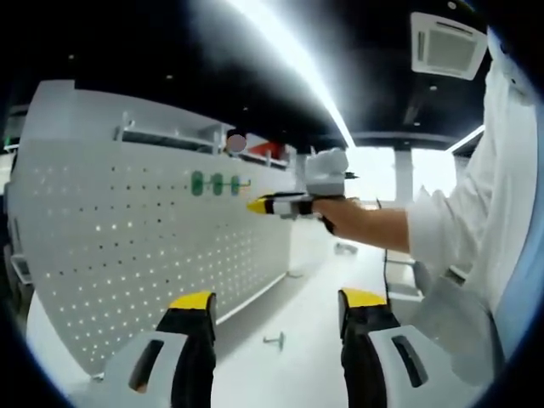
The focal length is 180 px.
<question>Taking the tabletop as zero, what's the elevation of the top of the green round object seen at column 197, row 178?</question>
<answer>0.334 m.</answer>
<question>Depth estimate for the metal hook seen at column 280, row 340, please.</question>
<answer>0.300 m.</answer>
